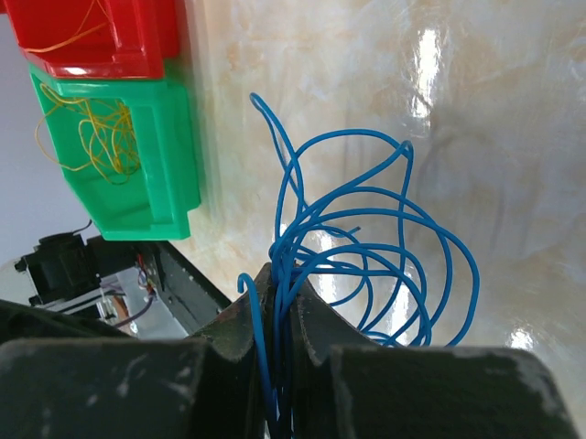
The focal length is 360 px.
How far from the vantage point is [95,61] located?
217 mm

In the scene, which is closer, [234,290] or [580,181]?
[580,181]

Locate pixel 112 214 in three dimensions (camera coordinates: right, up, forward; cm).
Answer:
(-15.1, 0.7, 29.9)

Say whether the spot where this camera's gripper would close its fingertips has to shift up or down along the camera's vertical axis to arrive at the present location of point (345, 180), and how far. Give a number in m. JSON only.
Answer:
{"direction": "up", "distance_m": 0.040}

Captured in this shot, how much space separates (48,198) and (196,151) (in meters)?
0.613

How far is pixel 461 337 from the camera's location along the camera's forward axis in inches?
5.36

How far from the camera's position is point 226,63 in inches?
8.28

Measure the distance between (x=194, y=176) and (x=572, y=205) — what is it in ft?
0.824

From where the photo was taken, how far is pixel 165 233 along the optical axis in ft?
0.921

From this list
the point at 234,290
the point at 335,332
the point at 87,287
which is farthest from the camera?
the point at 87,287

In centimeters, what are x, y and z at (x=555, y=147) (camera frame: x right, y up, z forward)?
(7.2, 2.1, 9.7)

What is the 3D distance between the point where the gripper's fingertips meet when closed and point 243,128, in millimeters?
109

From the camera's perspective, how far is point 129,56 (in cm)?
21.5

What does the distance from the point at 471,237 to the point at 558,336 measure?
0.040 meters

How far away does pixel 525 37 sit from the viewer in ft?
0.311

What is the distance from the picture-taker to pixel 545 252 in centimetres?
10.8

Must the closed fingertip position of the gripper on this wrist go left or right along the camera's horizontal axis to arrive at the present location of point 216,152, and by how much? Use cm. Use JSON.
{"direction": "left", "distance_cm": 5.1}

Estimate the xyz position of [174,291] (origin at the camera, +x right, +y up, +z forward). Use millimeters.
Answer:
(-156, -91, 471)

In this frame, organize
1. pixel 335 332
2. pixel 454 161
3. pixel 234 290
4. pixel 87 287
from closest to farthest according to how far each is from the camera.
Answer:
pixel 335 332, pixel 454 161, pixel 234 290, pixel 87 287

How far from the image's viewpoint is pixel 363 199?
0.528 feet

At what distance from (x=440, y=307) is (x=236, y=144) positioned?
158mm

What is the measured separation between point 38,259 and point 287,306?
46.8 cm

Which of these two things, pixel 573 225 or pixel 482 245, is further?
pixel 482 245

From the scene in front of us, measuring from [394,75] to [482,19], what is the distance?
33 mm

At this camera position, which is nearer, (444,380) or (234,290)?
(444,380)

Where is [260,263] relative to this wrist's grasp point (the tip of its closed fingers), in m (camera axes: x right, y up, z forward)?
(-0.020, -0.010, 0.111)

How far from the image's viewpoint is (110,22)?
8.30 inches
